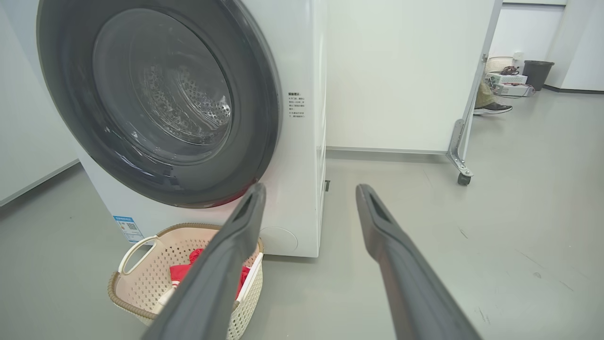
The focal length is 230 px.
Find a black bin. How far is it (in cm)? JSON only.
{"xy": [537, 73], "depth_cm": 218.8}
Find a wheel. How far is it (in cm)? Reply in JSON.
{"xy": [464, 179], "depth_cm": 90.0}
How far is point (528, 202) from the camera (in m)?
0.80
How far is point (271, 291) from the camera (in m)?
0.56
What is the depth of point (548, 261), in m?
0.59
